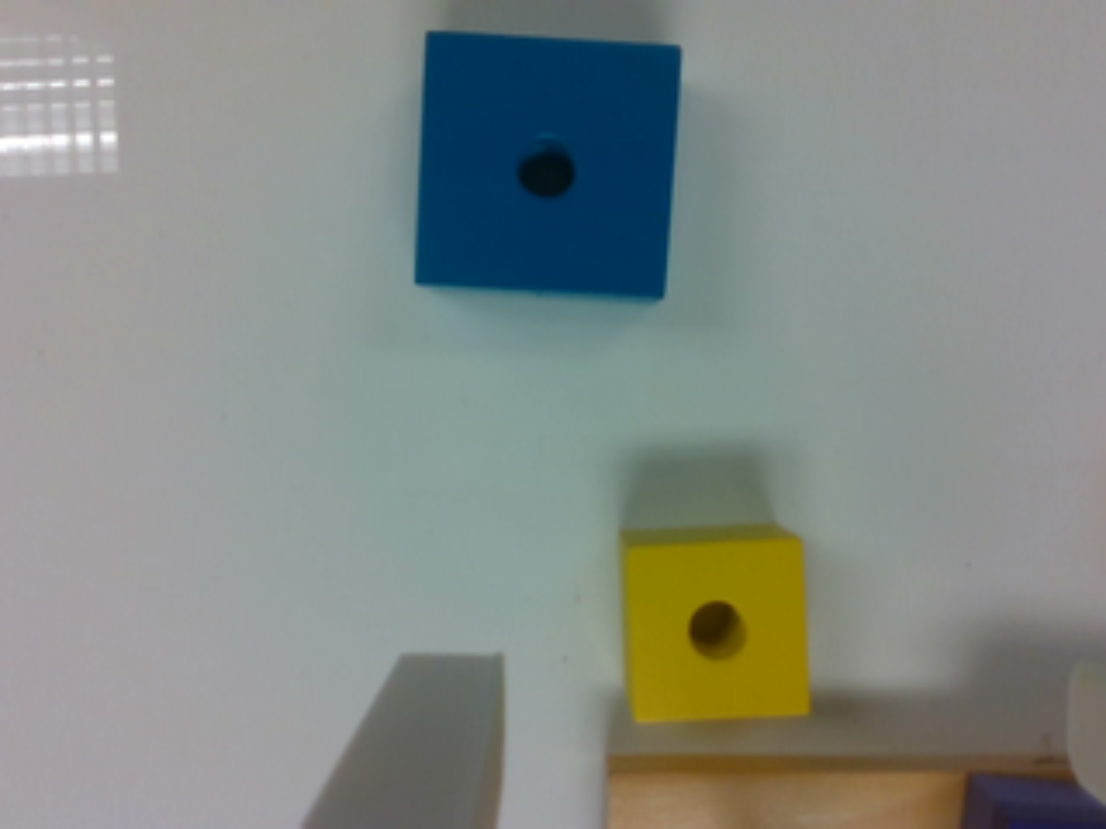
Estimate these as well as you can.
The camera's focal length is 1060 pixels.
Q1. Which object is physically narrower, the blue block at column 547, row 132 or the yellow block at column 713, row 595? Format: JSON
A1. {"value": "yellow block"}

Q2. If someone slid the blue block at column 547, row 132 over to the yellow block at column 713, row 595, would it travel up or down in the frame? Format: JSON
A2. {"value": "down"}

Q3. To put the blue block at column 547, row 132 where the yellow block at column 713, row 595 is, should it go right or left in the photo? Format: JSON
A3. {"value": "right"}

